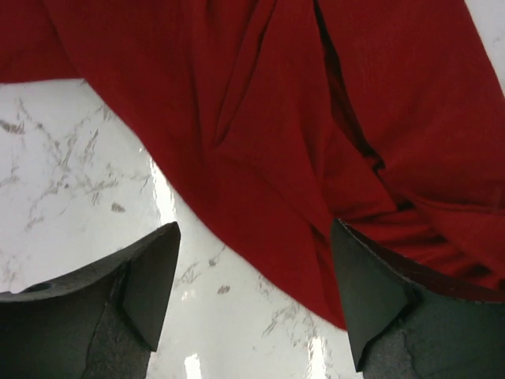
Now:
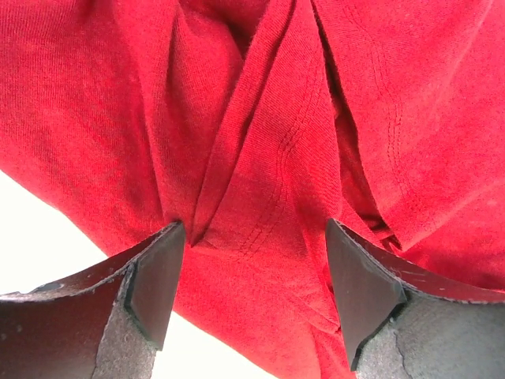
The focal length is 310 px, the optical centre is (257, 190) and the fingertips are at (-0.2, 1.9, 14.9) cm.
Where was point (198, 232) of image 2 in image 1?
[221, 133]
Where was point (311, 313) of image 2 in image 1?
[309, 210]
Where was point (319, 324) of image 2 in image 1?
[316, 222]
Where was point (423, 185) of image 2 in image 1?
[400, 117]
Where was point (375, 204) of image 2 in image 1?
[362, 131]
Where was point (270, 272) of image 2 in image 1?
[275, 172]
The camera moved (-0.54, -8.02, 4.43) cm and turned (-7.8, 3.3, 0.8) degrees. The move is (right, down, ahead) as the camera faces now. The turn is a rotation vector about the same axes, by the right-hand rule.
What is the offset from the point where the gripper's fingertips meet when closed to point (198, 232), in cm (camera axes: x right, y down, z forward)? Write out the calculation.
In image 1: (221, 133)
Lens distortion: small
Without the rotation = (221, 133) rotated by (7.8, -3.3, -0.8) degrees = (200, 88)
Parallax in y = 88 − 232 = -144 px
Pixels from centre = 88 − 190 = -102 px
Depth = (focal length × move down − pixels from centre × move ahead) / parallax = (310 × (-8.02) − (-102) × 4.43) / (-144) = (-2486.2 − (-451.86)) / (-144) = -2034.34 / (-144) = 14.1 cm
Right of the camera = (x − centre x) × depth / focal length = (198 − 257) × 14.1 / 310 = -2.7 cm
Down from the camera = (y − centre y) × depth / focal length = (232 − 190) × 14.1 / 310 = 1.9 cm
From the fingertips = (right, down, depth) − fingertips = (-2.7, 1.9, 14.1) − (-0.2, 1.9, 14.9) = (-2.5, 0.0, -0.8) cm
If I closed now, would that point be between the fingertips? maybe
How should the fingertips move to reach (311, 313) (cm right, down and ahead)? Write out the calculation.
In image 1: (309, 210)
Lens distortion: small
Without the rotation = (309, 210) rotated by (7.8, -3.3, -0.8) degrees = (291, 167)
Parallax in y = 167 − 313 = -146 px
Pixels from centre = 167 − 190 = -23 px
Depth = (focal length × move down − pixels from centre × move ahead) / parallax = (310 × (-8.02) − (-23) × 4.43) / (-146) = (-2486.2 − (-101.89)) / (-146) = -2384.31 / (-146) = 16.3 cm
Right of the camera = (x − centre x) × depth / focal length = (311 − 257) × 16.3 / 310 = 2.8 cm
Down from the camera = (y − centre y) × depth / focal length = (313 − 190) × 16.3 / 310 = 6.5 cm
From the fingertips = (right, down, depth) − fingertips = (2.8, 6.5, 16.3) − (-0.2, 1.9, 14.9) = (3.0, 4.6, 1.4) cm
If I closed now, would that point be between the fingertips? no
